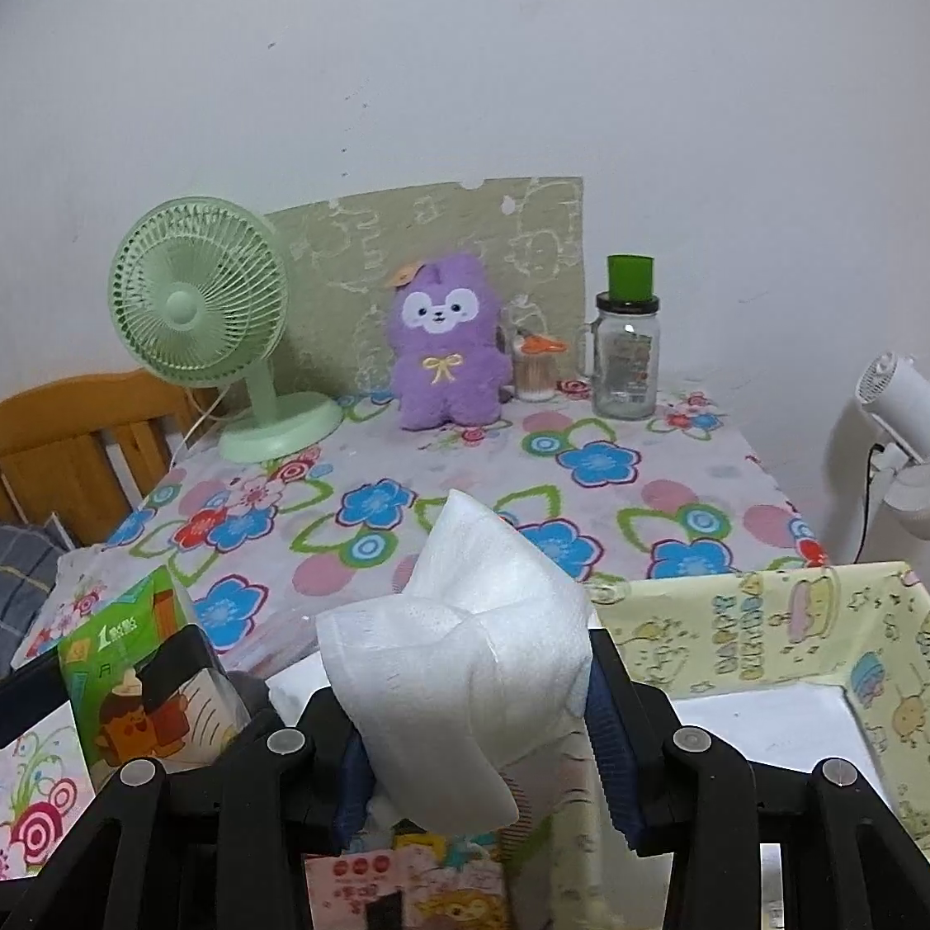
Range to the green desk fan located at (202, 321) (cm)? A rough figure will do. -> 43 centimeters
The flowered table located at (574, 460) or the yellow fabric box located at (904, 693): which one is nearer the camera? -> the yellow fabric box
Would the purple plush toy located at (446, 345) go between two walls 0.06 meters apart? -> no
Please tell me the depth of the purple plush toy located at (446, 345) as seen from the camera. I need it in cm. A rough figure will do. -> 55 centimeters
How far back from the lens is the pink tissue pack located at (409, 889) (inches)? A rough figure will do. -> 7 inches
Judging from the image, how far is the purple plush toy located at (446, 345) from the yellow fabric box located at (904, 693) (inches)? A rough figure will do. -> 21 inches
